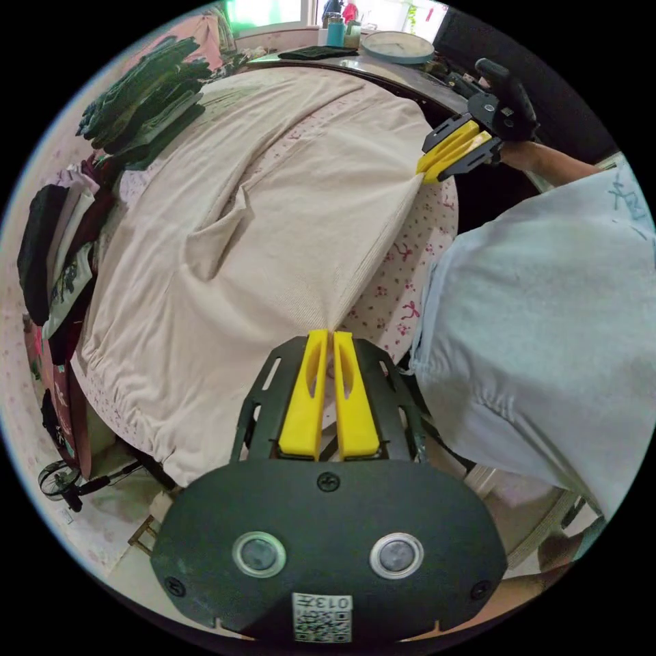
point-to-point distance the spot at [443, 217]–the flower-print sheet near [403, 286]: 0.132 meters
